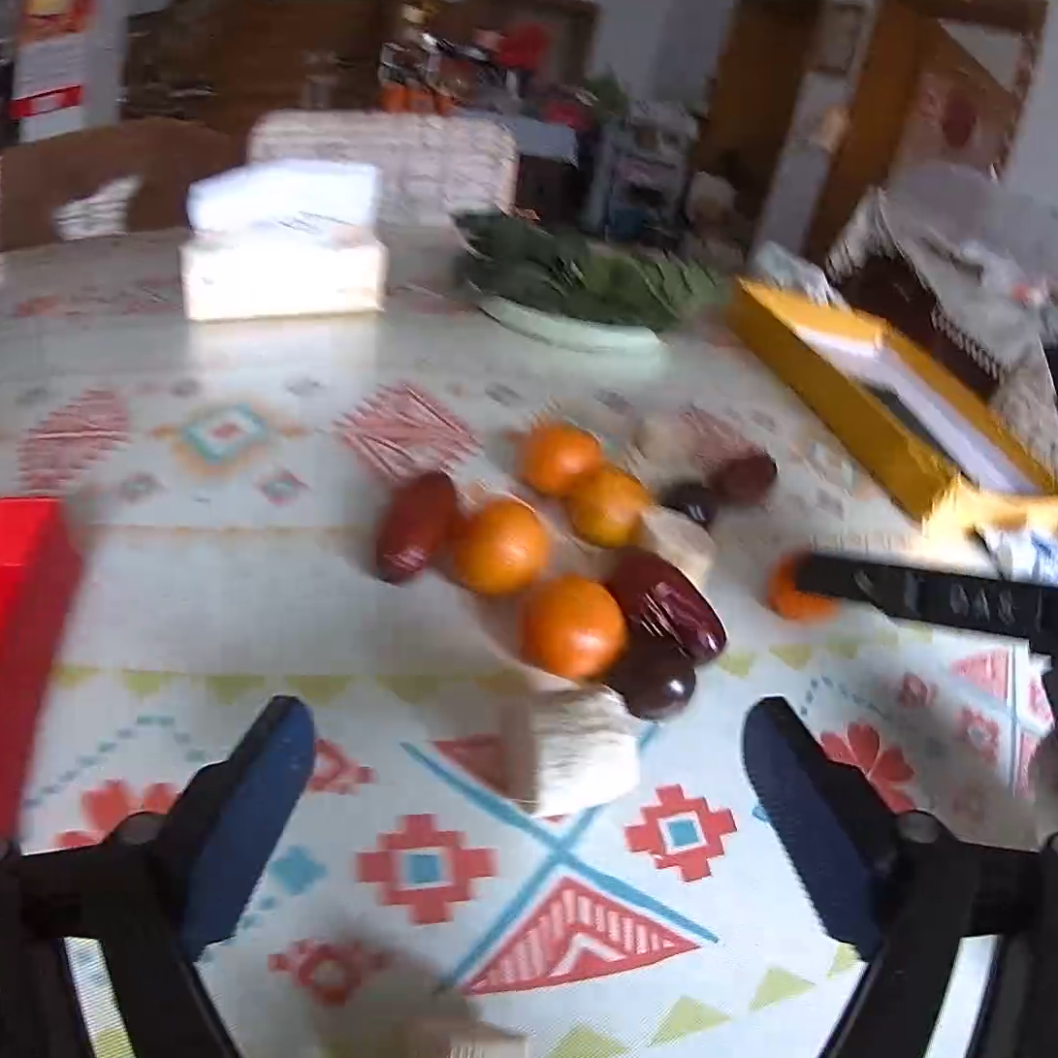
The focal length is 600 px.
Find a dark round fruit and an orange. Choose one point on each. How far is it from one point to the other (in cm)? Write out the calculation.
Dark round fruit: at (653, 678), depth: about 17.6 cm
Orange: at (571, 621), depth: about 18.3 cm
Gap across the image: about 3.0 cm
Depth gap = 18.3 - 17.6 = 0.7 cm
Total distance = sqrt(gap across the image^2 + depth gap^2) = sqrt(3.0^2 + 0.7^2) = 3.1 cm
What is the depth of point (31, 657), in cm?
14.4
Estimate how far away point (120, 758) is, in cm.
14.2
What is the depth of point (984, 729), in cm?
19.6
